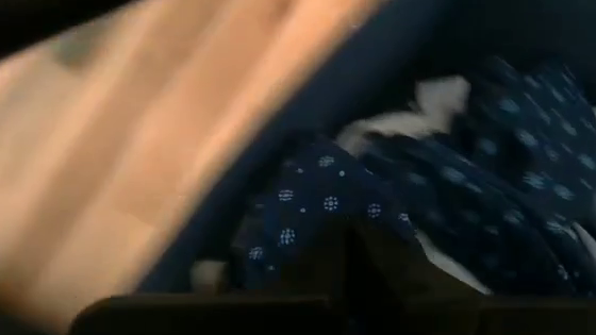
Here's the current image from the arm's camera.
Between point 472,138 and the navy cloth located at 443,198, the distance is 2 in.
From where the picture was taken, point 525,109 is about 7 in away.
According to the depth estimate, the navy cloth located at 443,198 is 6 in from the camera.
